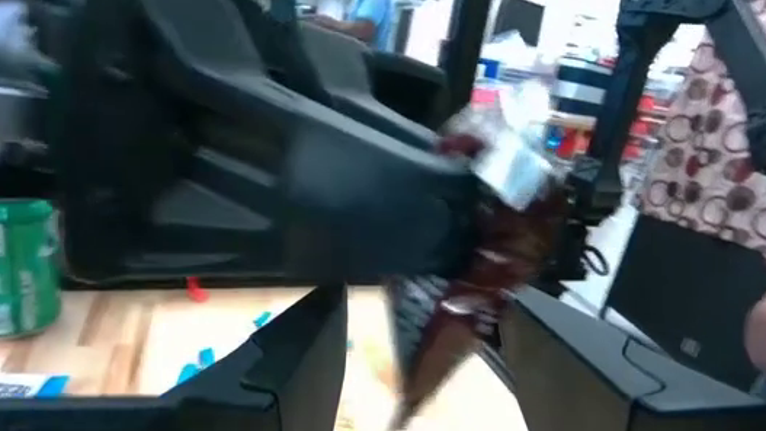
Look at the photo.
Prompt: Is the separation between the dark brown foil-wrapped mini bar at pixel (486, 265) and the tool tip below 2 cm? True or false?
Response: false

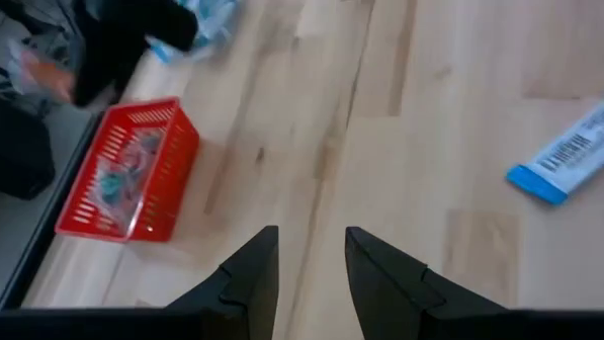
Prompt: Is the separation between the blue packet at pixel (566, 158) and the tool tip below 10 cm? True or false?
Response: false

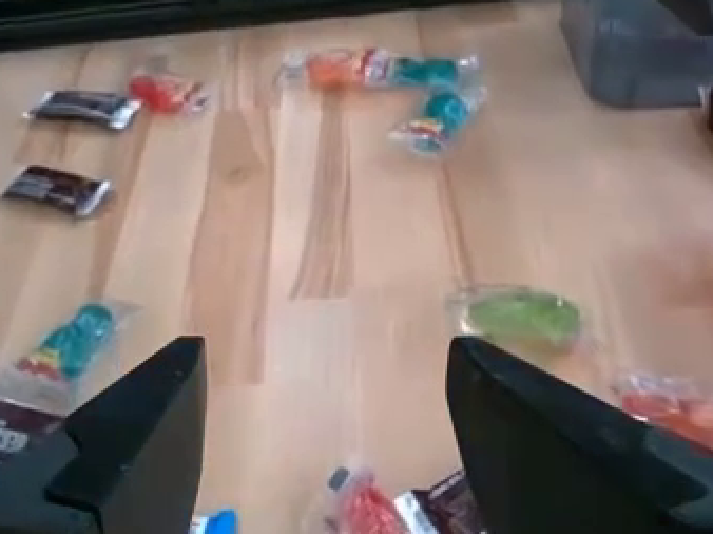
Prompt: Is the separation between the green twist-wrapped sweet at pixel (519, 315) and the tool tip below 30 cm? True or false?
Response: true

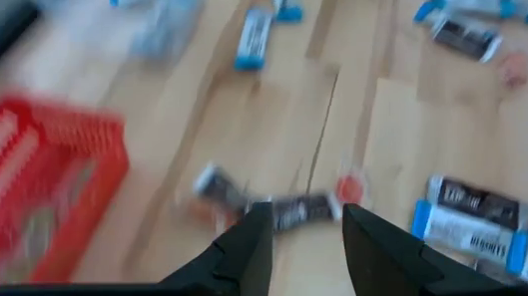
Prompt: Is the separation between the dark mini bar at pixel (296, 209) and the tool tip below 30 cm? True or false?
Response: true

